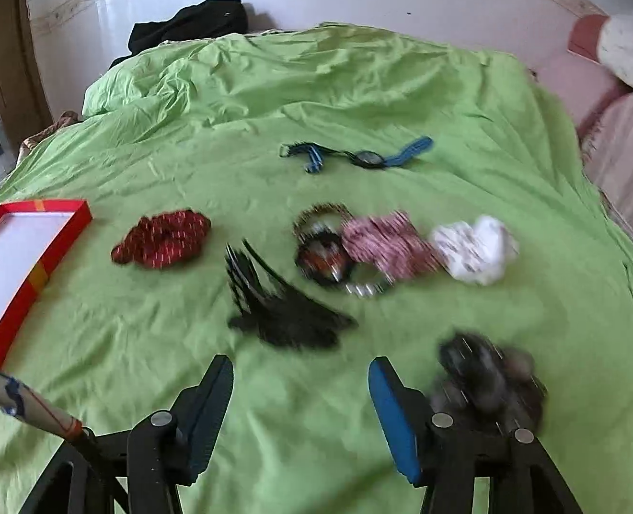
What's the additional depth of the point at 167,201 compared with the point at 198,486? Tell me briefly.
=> by 7.8 in
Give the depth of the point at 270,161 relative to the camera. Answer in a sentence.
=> Its depth is about 15.2 in.
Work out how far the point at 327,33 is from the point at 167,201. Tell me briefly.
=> Looks like 16.2 in.
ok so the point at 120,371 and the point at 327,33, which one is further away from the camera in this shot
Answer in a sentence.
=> It would be the point at 327,33.
